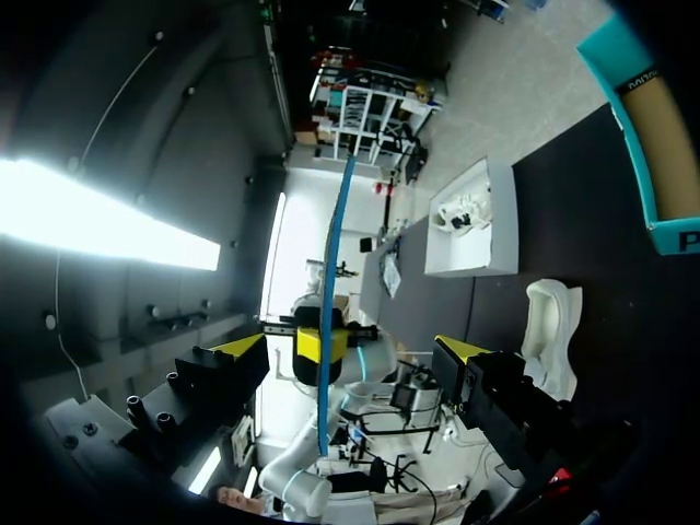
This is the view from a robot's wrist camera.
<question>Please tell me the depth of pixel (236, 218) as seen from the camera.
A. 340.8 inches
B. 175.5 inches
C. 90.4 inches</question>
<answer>B.</answer>
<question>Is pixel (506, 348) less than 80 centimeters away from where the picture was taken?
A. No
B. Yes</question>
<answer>B.</answer>
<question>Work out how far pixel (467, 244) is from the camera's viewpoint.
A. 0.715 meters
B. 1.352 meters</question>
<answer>A.</answer>
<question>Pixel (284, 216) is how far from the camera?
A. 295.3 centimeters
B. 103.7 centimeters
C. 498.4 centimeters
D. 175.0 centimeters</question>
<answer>C.</answer>
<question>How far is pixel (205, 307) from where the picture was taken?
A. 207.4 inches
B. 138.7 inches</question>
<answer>B.</answer>
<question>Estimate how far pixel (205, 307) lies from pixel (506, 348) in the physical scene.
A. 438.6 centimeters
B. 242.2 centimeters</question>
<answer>A.</answer>
